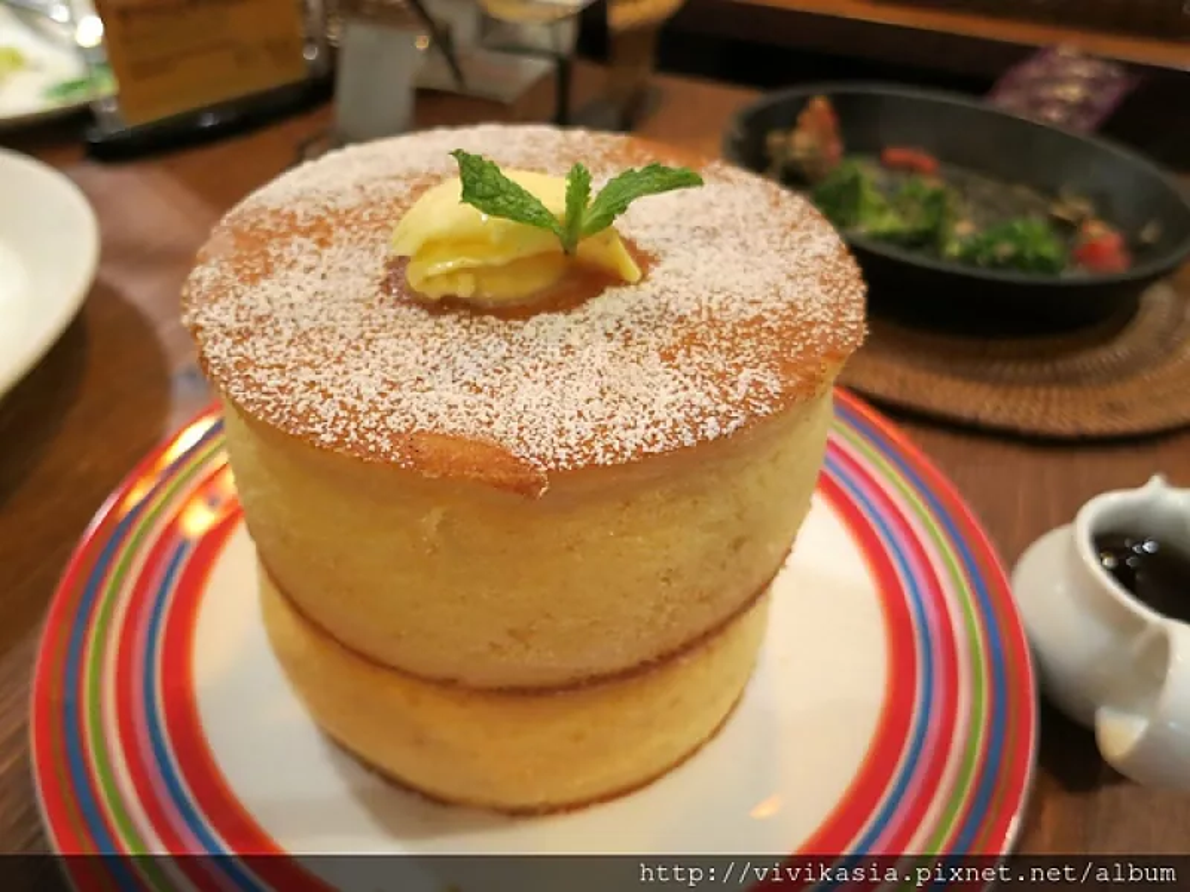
The range from the camera to the surface at (649, 483) is 27cm.
The z-distance from the camera to the mint leaf sprig at pixel (579, 196) is 29cm.
The estimated depth of the top pancake at pixel (540, 369) from the camera is 28cm.
In camera coordinates, the butter pat at pixel (497, 246) has a depth of 29cm.
